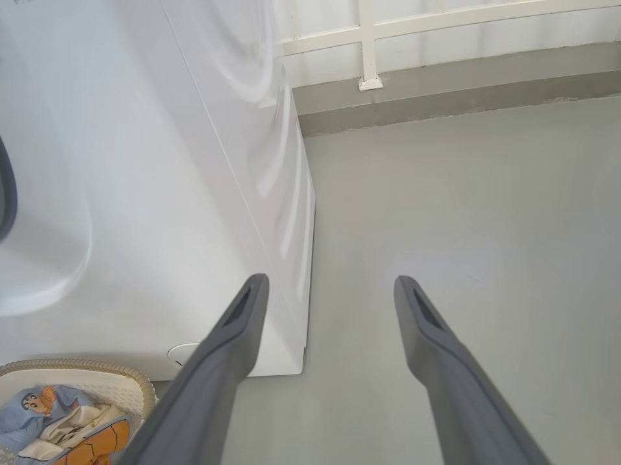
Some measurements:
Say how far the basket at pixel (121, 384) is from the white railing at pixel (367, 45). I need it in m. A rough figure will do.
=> approx 0.89 m
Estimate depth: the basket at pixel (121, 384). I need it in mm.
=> About 366 mm.
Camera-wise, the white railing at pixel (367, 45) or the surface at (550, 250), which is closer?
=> It's the surface at (550, 250).
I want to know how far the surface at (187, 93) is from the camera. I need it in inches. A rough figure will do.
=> Roughly 8 in from the viewpoint.
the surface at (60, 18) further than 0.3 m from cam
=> no
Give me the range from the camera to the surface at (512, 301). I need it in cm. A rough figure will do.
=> 46 cm or so.
